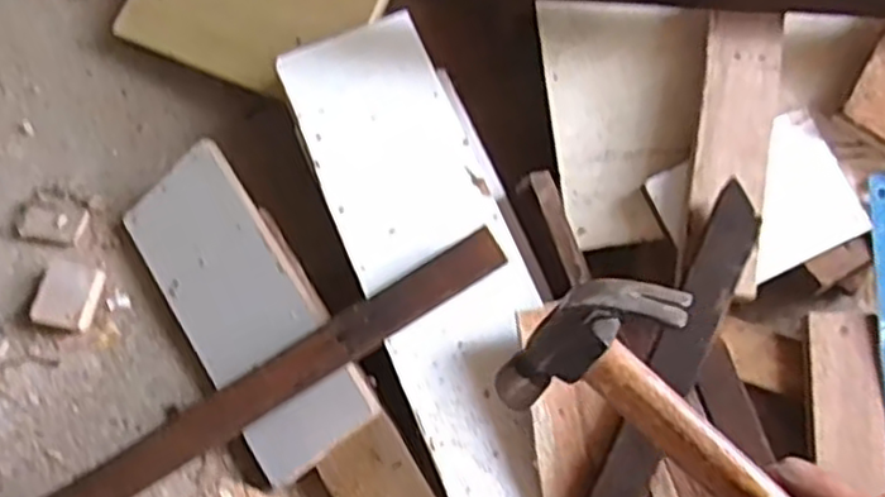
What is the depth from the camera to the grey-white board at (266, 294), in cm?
65.1
